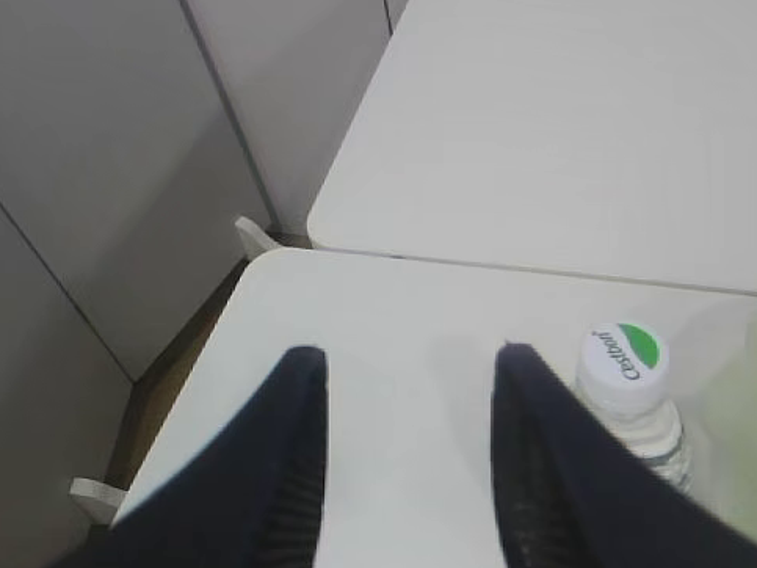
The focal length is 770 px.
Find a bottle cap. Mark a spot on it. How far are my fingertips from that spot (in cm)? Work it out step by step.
Where the fingertips would meet: pixel (409, 399), depth ≈ 12.0 cm
Bottle cap: pixel (624, 356), depth ≈ 27.6 cm
Forward = object depth - fingertip depth = 27.6 - 12.0 = 15.6 cm
Right of the fingertips ≈ 8.0 cm
Down from the fingertips ≈ 2.5 cm
Distance = √(forward² + right² + down²) = √(15.6² + 8.0² + 2.5²) = 17.7 cm
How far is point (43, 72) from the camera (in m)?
1.036
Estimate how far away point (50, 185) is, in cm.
108.6
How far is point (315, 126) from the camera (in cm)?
136.4
